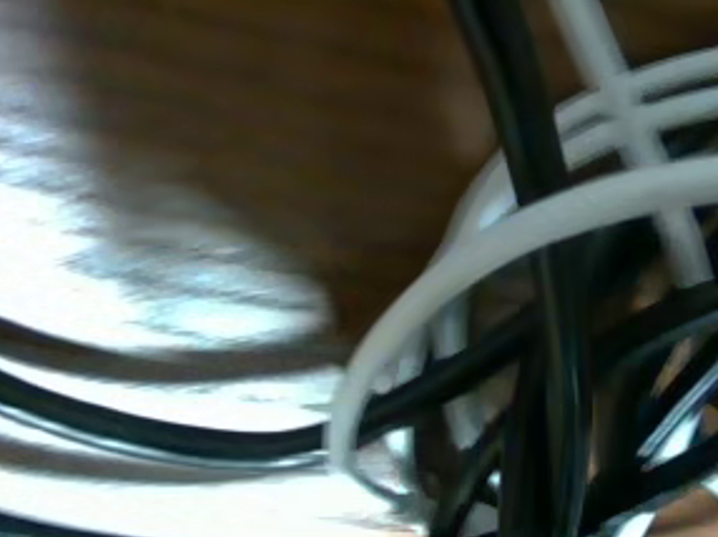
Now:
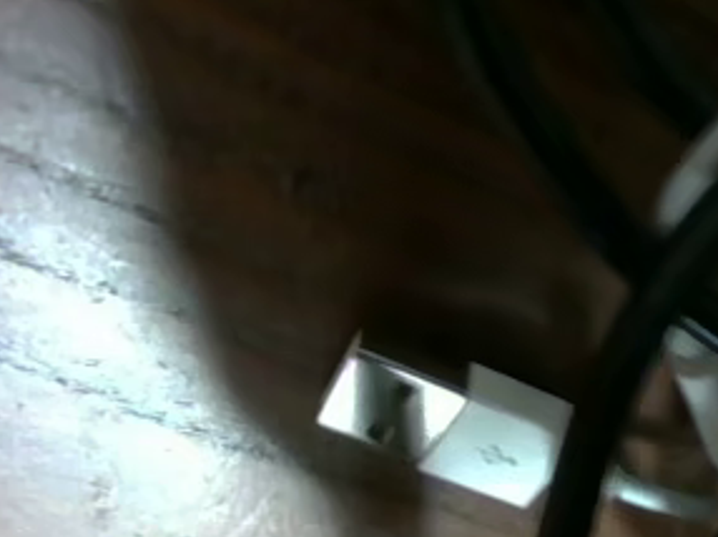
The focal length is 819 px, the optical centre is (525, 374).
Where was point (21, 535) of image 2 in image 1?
out of view
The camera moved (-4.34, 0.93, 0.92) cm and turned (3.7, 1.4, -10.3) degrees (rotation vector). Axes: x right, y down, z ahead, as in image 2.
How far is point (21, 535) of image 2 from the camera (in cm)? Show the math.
Same point in image 1: out of view, so can't triangulate
Estimated depth: about 9.1 cm
